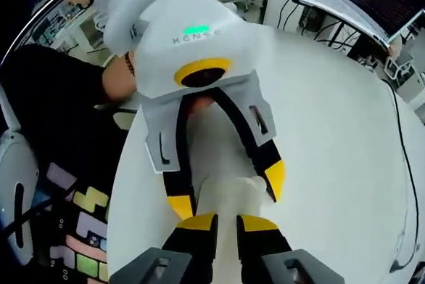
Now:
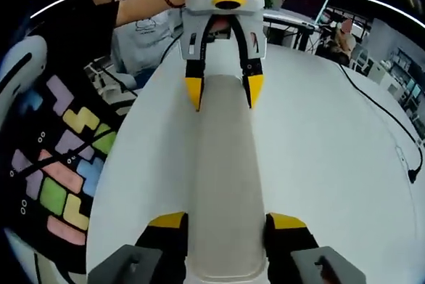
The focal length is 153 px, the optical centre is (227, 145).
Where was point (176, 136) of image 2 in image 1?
hidden
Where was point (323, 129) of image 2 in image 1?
[332, 245]
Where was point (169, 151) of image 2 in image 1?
hidden
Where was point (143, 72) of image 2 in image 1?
hidden
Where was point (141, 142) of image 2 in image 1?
[135, 241]
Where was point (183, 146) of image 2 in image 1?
hidden
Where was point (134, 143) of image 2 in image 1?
[128, 239]
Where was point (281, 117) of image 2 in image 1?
[293, 235]
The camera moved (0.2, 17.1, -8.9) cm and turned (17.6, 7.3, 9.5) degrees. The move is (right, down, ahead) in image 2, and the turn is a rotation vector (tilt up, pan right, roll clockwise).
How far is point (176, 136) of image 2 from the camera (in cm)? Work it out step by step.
Same point in image 1: hidden, so can't triangulate
Depth by eye ≈ 17.3 cm
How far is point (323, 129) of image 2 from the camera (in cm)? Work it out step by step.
Same point in image 1: (332, 245)
Lens distortion: too large to triangulate
Depth by eye ≈ 20.0 cm
